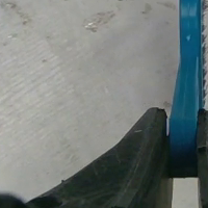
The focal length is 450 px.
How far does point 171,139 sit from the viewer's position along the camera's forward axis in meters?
0.136

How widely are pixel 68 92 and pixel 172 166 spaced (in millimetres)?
181

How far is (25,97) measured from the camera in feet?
1.008

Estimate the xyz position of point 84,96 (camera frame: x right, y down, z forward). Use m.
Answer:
(-0.011, -0.005, 0.310)

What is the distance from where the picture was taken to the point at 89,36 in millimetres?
312

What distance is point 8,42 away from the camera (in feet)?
1.013

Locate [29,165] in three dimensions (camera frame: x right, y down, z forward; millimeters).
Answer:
(-45, 39, 305)

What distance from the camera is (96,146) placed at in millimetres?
307

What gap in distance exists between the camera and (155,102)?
31.3 cm

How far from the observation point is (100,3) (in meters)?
0.314

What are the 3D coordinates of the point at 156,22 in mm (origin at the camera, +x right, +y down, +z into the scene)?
(37, -58, 316)

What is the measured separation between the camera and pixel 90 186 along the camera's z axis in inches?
3.45

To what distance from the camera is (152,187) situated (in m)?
0.105
